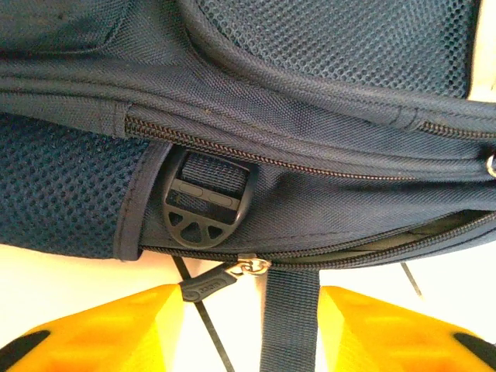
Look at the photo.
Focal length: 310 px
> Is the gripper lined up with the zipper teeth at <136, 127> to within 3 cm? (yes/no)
No.
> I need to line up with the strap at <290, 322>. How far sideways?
Right 1.9 cm.
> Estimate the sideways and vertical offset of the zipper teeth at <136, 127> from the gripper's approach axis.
Left 3.7 cm and up 4.6 cm.
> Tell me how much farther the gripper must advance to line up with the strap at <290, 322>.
3.0 cm.
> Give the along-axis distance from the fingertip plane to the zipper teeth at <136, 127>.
2.9 cm.
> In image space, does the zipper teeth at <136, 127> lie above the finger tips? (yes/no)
Yes.
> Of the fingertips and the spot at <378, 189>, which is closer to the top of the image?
The spot at <378, 189>.
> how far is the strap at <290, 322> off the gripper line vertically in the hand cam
Down 4.6 cm.
